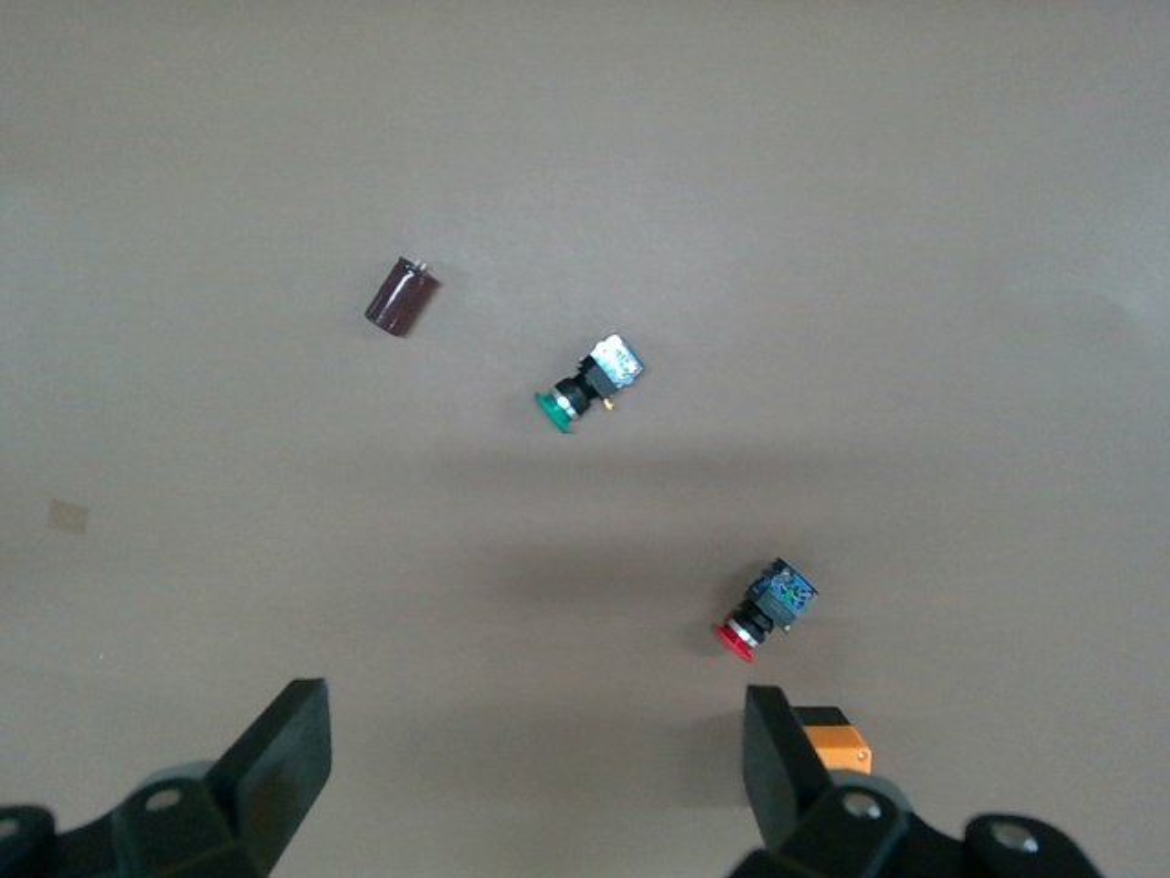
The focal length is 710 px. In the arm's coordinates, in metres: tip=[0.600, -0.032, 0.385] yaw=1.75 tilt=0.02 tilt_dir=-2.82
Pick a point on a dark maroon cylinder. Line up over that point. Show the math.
Dark maroon cylinder: at (408, 288)
Going straight down, the gripper lands at: (572, 471)
Gap right in the image ≈ -0.114 m
Gap up in the image ≈ 0.137 m
Image right, in the arm's axes = (cos(yaw), sin(yaw)) = (cos(1.75), sin(1.75)) = (-0.178, 0.984)
Image up, in the arm's axes = (-sin(yaw), cos(yaw)) = (-0.984, -0.178)
Move = gap right × image right + gap up × image up = -0.114 × (-0.178, 0.984) + 0.137 × (-0.984, -0.178) = (-0.115, -0.137) m
New position = tip + move = (0.600, -0.032) + (-0.115, -0.137) = (0.485, -0.169) m
Distance to move = √((-0.115)² + (-0.137)²) = 0.179 m
Lined up already (within 0.02 m)? 0.179 ≥ 0.02, so no
